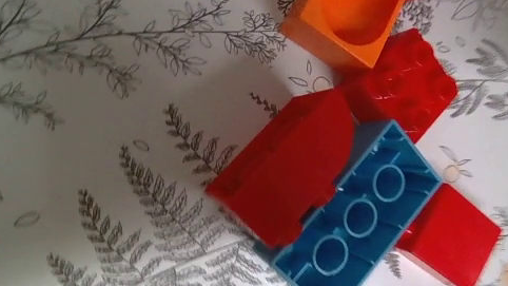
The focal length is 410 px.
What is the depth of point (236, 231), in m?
0.14
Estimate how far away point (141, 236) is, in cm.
13.3
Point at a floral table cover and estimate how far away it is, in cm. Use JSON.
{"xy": [119, 56], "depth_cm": 12.8}
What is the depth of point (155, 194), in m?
0.13
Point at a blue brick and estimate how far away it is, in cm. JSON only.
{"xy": [386, 183], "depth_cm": 14.7}
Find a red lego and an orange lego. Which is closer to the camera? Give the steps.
Red lego: pixel (286, 170), depth ~ 11.8 cm
Orange lego: pixel (339, 19), depth ~ 14.6 cm
Comparison: 11.8 < 14.6
Answer: red lego
